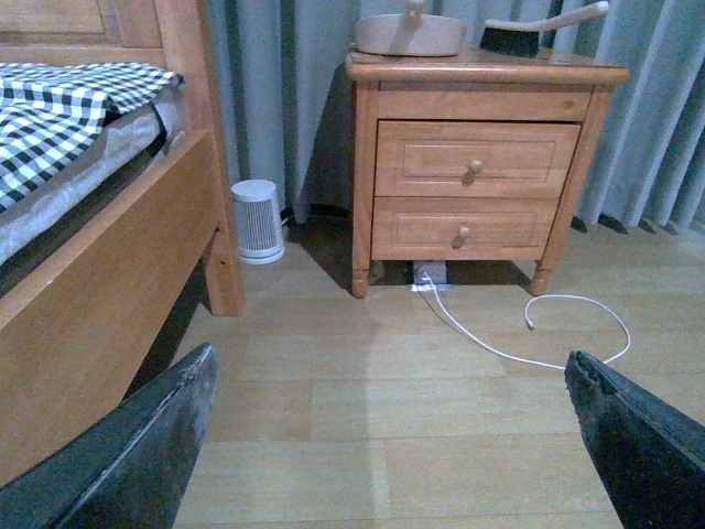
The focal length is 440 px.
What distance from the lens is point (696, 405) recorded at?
30.00 inches

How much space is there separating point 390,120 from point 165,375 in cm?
77.1

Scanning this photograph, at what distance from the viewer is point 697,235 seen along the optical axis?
1323 millimetres

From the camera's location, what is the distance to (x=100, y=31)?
0.624m

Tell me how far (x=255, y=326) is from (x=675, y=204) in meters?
1.324

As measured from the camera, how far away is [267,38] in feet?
3.373

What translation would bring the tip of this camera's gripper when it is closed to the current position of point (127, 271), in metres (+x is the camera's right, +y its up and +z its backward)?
(-0.241, 0.020, -0.350)

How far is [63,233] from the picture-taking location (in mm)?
390

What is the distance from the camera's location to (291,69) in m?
1.088

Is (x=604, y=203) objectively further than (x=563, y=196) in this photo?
Yes

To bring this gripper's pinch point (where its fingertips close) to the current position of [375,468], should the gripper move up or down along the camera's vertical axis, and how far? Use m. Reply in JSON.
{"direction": "down", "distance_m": 0.275}

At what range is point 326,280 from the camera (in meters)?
1.091

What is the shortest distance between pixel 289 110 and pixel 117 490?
46.20 inches

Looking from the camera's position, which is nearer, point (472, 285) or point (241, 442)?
point (241, 442)

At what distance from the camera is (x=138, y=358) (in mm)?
471

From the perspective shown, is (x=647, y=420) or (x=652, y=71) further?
(x=652, y=71)

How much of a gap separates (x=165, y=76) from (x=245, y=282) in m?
0.549

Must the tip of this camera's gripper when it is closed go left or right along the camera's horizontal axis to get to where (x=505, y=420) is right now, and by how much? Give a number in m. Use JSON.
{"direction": "right", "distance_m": 0.248}

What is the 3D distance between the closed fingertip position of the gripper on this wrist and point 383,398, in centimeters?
70.4

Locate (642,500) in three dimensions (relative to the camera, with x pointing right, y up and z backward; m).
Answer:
(0.052, -0.041, -0.077)

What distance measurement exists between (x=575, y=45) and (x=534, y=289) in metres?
0.598

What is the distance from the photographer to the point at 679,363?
0.855 m

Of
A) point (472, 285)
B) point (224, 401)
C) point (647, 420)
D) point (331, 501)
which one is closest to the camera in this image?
point (647, 420)

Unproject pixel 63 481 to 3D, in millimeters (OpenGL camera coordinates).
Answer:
(-41, -30, -61)

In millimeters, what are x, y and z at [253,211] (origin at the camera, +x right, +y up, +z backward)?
(-237, 144, -1067)

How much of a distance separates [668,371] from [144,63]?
3.464 ft

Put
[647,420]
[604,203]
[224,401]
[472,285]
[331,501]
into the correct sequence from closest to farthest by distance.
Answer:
[647,420] → [331,501] → [224,401] → [472,285] → [604,203]
